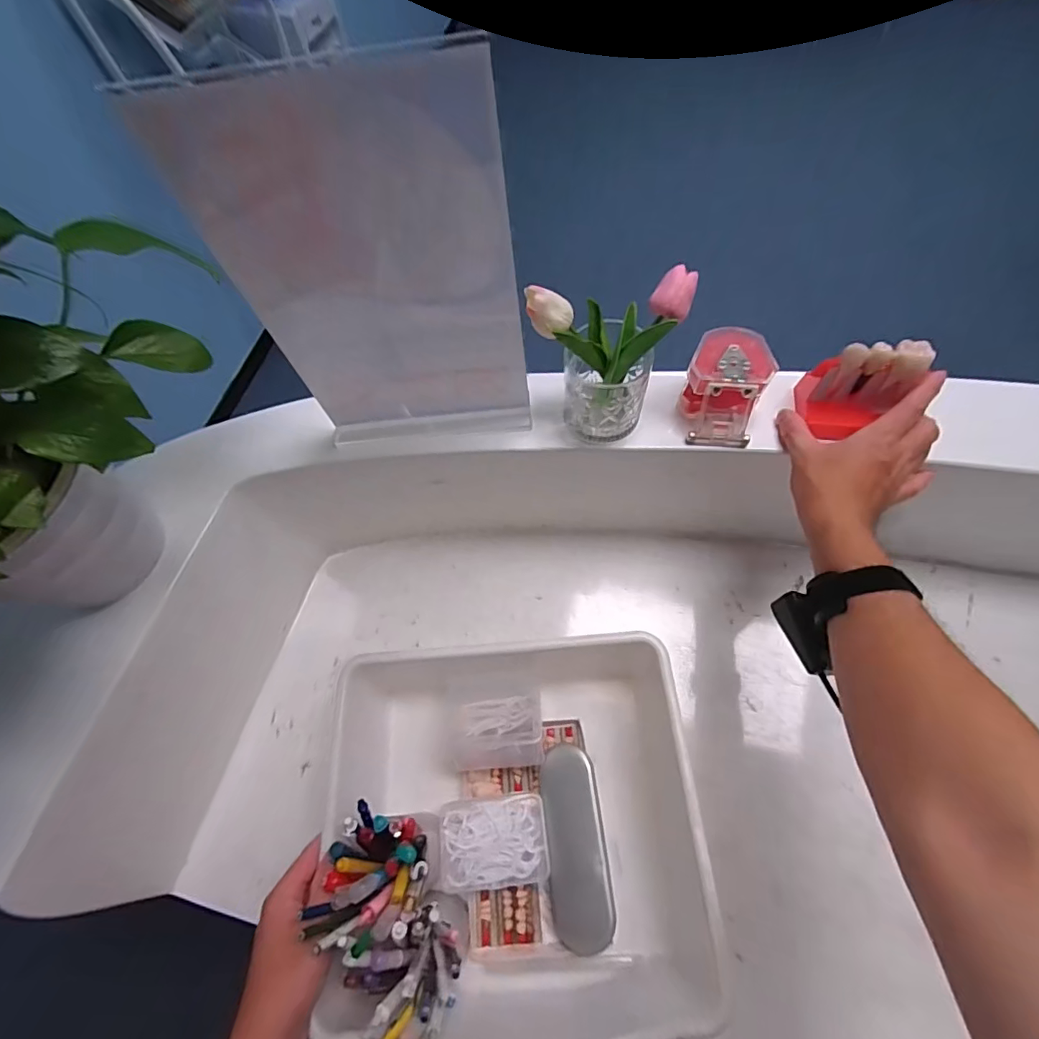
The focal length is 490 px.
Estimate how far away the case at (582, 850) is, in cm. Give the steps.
Edge pixels: (559, 744), (590, 956)
Actual size: about 21.4 cm
Apparent size = sqrt((590 - 559)^2 + (956 - 744)^2) = 214 px
Distance = focal length * actual size / apparent size = 490 * 21.4 / 214 = 49.0 cm
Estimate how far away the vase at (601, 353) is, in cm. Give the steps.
Edge pixels: (696, 272), (578, 437)
Actual size: about 18.6 cm
Apparent size = sqrt((696 - 578)^2 + (437 - 272)^2) = 203 px
Distance = focal length * actual size / apparent size = 490 * 18.6 / 203 = 44.9 cm
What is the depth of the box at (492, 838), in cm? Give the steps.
Edge pixels: (437, 846), (548, 846)
Actual size: about 11.2 cm
Apparent size = 548 - 437 = 111 px
Distance = focal length * actual size / apparent size = 490 * 11.2 / 111 = 49.4 cm
